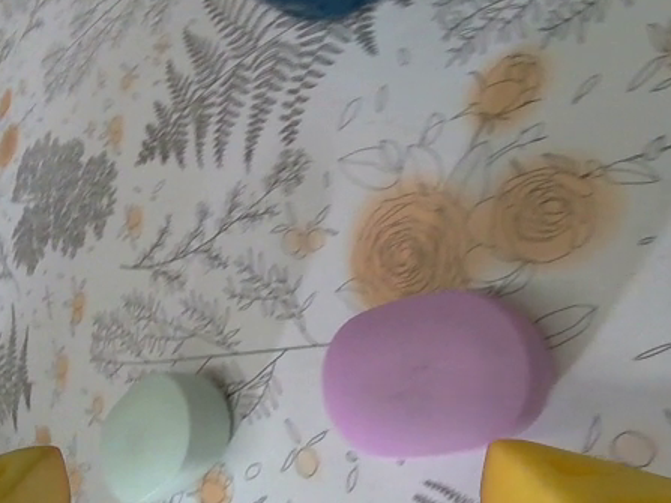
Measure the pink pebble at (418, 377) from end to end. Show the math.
Physical size ≈ 6.0 cm
Edges: (325, 396), (549, 351)
Size in pixels = √((549 - 325)² + (396 - 351)²) = 228 px
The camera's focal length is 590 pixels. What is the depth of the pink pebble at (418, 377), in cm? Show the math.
Distance = focal length · physical size / size in pixels = 590 · 6.0 / 228 = 15.5 cm
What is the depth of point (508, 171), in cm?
16.6
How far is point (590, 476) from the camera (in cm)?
7.6
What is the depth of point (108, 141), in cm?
32.0
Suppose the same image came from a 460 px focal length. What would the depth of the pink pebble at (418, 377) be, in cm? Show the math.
Distance = focal length · physical size / size in pixels = 460 · 6.0 / 228 = 12.1 cm
